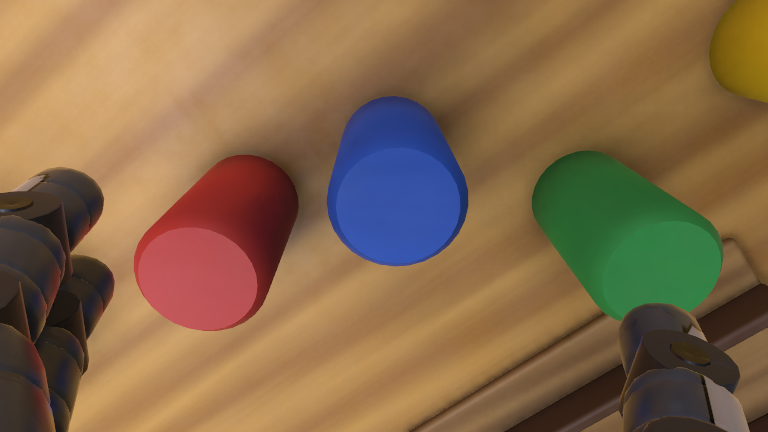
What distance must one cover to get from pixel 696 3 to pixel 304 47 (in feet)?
0.646

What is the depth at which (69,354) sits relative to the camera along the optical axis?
98mm

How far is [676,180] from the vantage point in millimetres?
288

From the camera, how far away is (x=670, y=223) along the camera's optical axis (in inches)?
7.86

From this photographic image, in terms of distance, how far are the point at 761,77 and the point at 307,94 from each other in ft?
0.703

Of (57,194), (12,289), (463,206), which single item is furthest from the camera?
(463,206)

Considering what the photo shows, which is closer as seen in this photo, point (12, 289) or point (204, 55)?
point (12, 289)

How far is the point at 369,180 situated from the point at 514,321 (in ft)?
0.585

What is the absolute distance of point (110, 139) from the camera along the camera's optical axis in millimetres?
275

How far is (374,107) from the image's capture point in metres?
0.247

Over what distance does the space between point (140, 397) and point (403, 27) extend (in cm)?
29.2

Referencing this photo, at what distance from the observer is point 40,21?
25.2cm

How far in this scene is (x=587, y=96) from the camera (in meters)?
0.270

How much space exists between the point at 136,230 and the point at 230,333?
0.282ft

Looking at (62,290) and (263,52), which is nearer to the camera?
(62,290)

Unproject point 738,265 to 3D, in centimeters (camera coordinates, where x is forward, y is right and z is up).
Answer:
(30.1, 21.0, -2.9)

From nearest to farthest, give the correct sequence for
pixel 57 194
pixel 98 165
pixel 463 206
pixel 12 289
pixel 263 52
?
pixel 12 289 < pixel 57 194 < pixel 463 206 < pixel 263 52 < pixel 98 165

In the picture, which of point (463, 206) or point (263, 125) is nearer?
point (463, 206)

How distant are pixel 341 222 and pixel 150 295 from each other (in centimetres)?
8.6

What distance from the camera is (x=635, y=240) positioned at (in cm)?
20.2

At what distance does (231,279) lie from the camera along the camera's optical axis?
207 millimetres

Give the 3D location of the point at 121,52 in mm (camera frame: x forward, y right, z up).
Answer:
(258, -133, 83)

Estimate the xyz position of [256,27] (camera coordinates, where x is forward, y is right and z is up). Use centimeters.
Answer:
(25.4, -6.4, 9.4)
